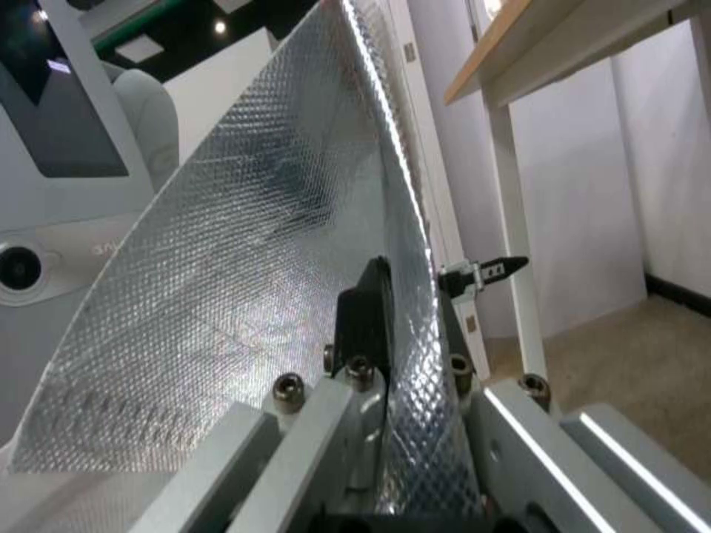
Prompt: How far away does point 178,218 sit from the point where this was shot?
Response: 0.153 m

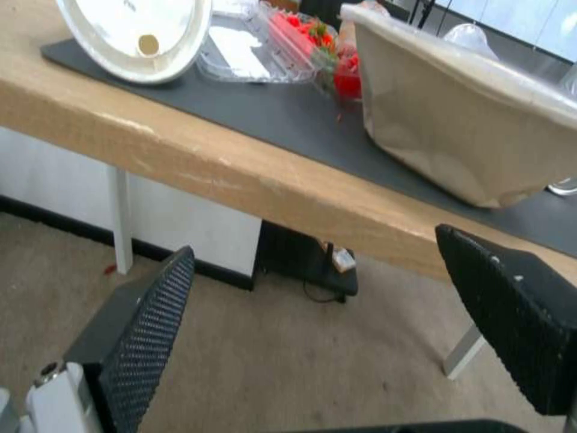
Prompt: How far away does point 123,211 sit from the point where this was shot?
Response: 0.889 m

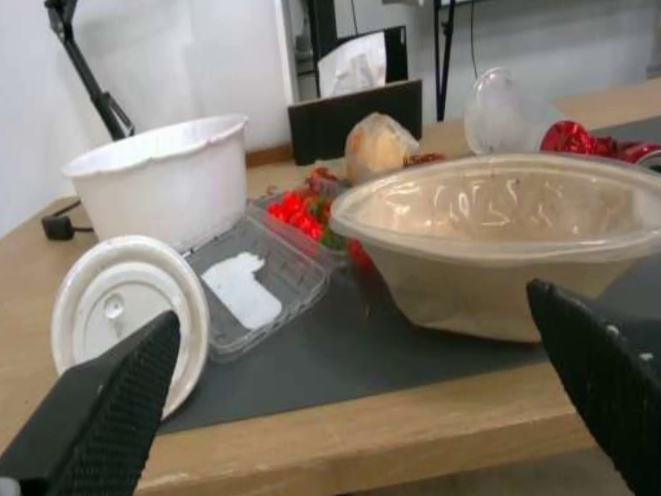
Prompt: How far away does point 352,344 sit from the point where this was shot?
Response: 0.294 m

